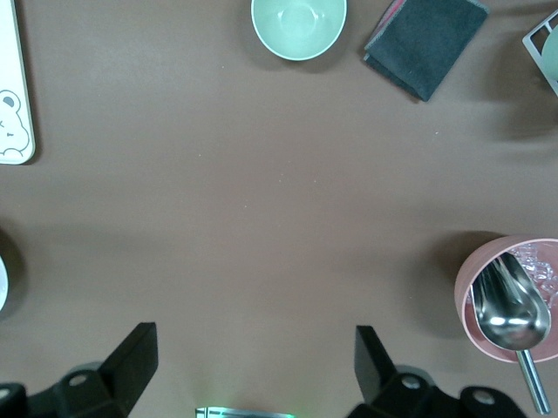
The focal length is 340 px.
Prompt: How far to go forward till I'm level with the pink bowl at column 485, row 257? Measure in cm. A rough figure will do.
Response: About 29cm along the axis.

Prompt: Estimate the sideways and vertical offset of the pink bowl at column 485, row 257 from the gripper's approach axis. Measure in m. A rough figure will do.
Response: Move the gripper 0.29m to the right and 0.04m down.

